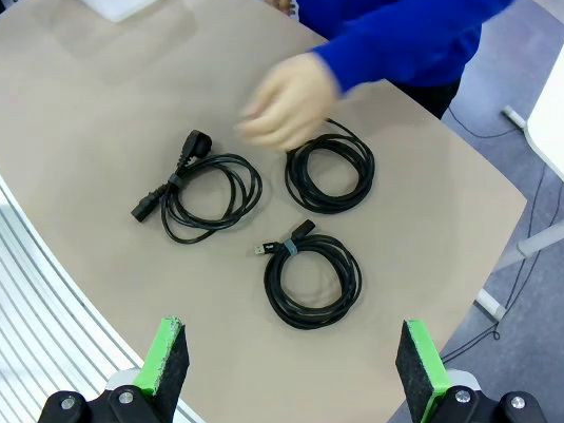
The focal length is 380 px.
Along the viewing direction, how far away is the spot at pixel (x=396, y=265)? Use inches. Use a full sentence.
From the viewpoint of this photo, the spot at pixel (x=396, y=265) is 20.7in away.
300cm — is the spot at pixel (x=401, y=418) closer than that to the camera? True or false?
True
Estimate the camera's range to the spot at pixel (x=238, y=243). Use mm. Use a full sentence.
The estimated depth of the spot at pixel (x=238, y=243) from the camera is 522mm.
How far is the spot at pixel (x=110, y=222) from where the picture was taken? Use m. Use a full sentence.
The spot at pixel (x=110, y=222) appears at a camera distance of 0.520m.
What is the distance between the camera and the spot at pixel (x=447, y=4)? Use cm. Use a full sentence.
The spot at pixel (x=447, y=4) sits 43.5cm from the camera.
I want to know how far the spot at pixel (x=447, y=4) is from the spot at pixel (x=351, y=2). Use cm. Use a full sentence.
The straight-line distance between the spot at pixel (x=447, y=4) and the spot at pixel (x=351, y=2) is 21.8cm.
